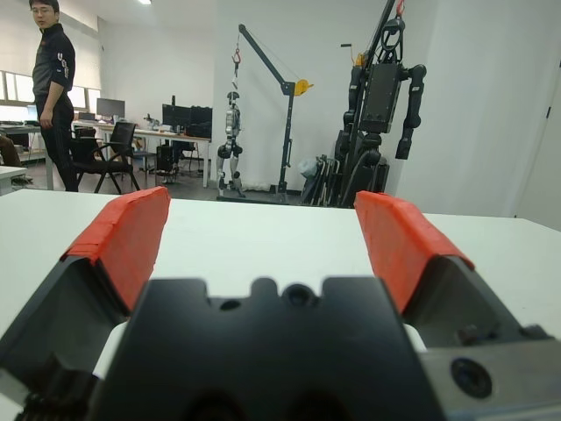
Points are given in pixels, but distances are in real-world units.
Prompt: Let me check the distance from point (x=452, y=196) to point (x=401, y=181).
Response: 1.6 ft

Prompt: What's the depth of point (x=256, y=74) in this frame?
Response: 9.4 ft

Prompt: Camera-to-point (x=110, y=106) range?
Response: 13.0 ft

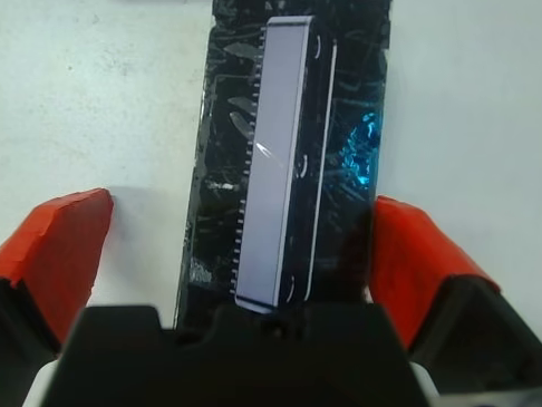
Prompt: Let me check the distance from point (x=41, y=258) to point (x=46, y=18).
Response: 0.3 ft

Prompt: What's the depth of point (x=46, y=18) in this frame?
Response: 0.4 ft

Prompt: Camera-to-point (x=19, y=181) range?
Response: 0.4 ft

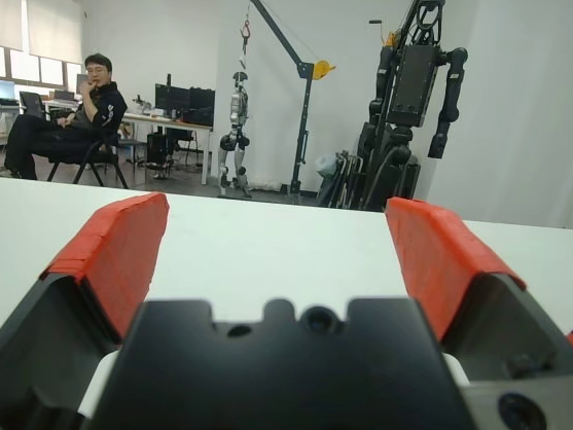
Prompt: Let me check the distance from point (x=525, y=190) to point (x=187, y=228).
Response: 9.4 ft

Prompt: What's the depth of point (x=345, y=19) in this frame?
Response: 9.3 ft

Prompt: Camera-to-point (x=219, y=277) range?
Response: 1.1 ft

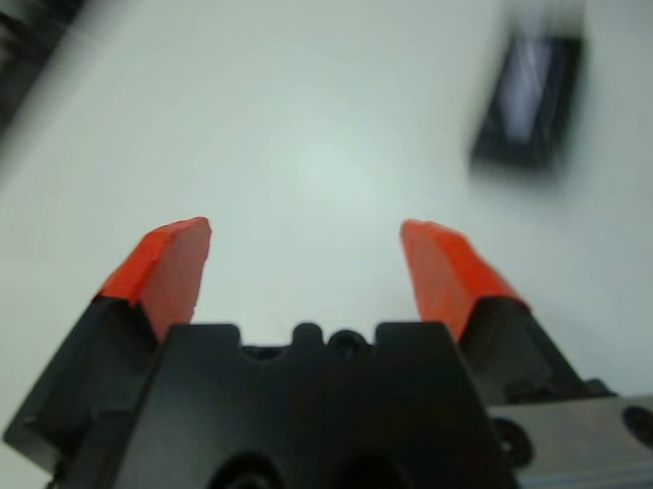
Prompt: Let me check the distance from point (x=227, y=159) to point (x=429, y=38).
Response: 0.7 ft

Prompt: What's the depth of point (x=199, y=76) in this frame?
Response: 1.2 ft

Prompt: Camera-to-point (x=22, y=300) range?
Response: 1.1 ft

